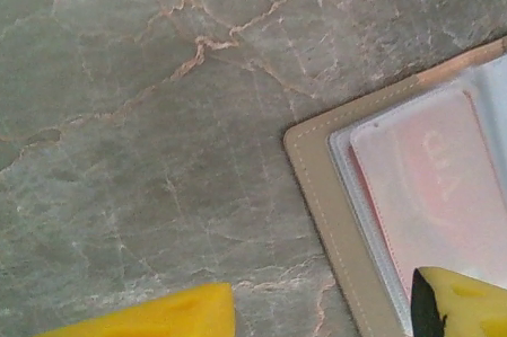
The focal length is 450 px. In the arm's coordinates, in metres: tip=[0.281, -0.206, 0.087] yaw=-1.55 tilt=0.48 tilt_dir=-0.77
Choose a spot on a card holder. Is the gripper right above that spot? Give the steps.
Card holder: pixel (322, 183)
Where the gripper would land: (252, 198)
Gap right in the image ~ 0.027 m
Gap up in the image ~ 0.003 m
Image right, in the arm's axes = (cos(yaw), sin(yaw)) = (cos(-1.55), sin(-1.55)) = (0.021, -1.000)
Image up, in the arm's axes = (-sin(yaw), cos(yaw)) = (1.000, 0.021)
Move = gap right * image right + gap up * image up = 0.027 * (0.021, -1.000) + 0.003 * (1.000, 0.021) = (0.004, -0.027) m
Goal = tip + move = (0.281, -0.206) + (0.004, -0.027) = (0.285, -0.233) m
Distance to move = sqrt(0.004**2 + (-0.027)**2) = 0.027 m
Lined up (within 0.02 m)? 0.027 >= 0.02, so no
